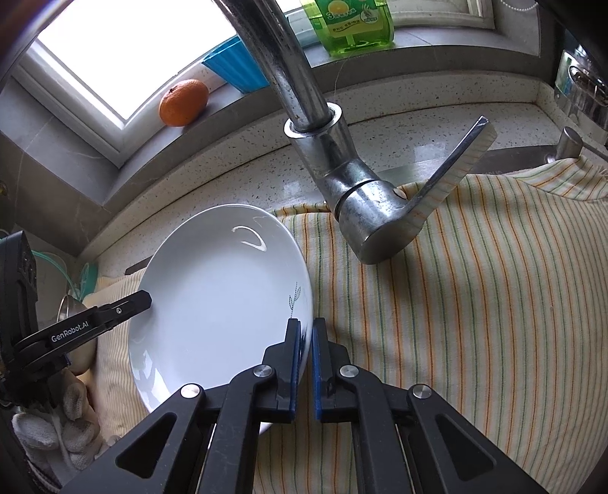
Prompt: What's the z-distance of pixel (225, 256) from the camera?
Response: around 7.1 inches

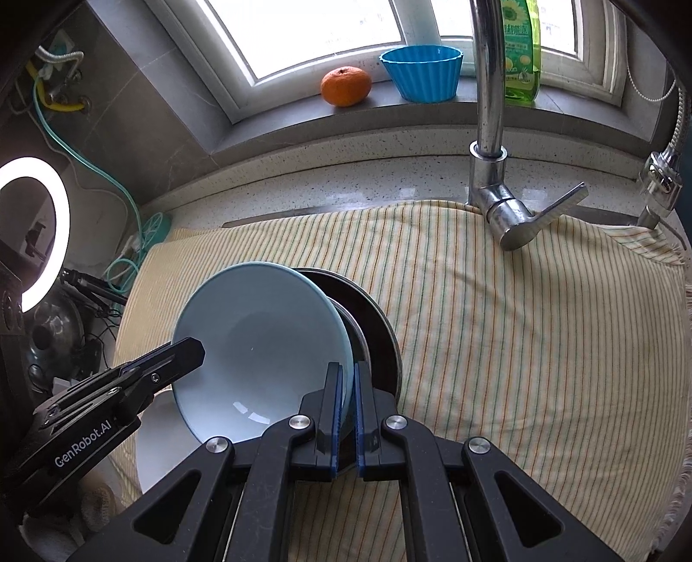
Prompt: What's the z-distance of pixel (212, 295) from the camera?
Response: around 5.5 inches

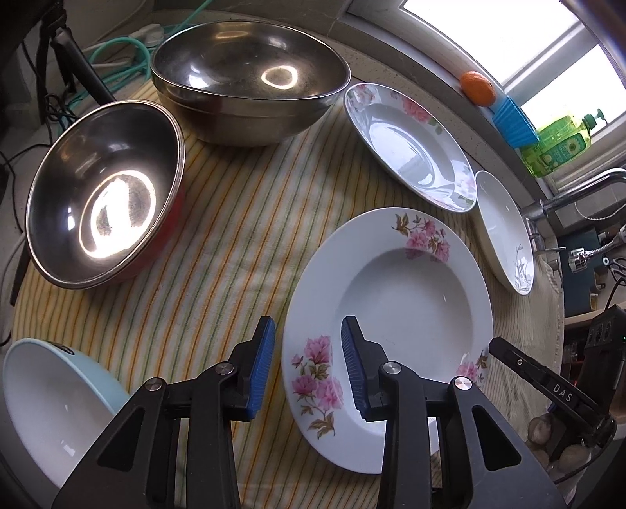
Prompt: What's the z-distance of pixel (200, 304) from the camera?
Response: around 5.4 inches

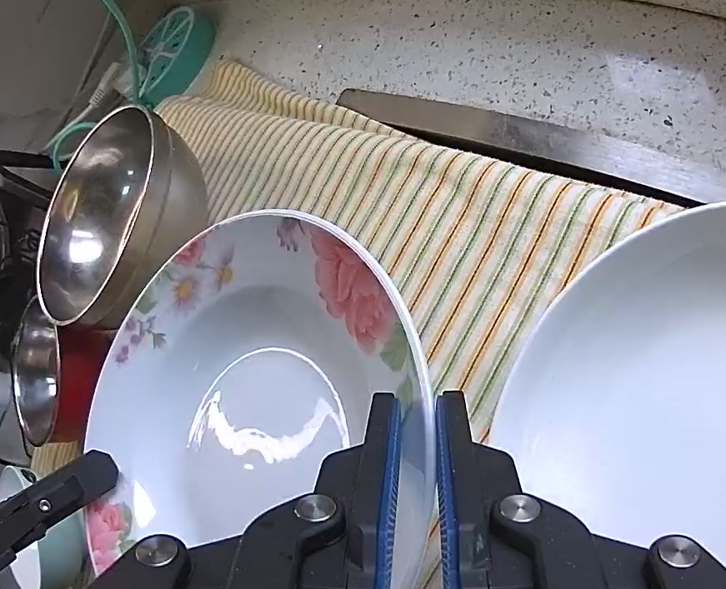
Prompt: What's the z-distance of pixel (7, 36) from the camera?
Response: around 16.7 inches

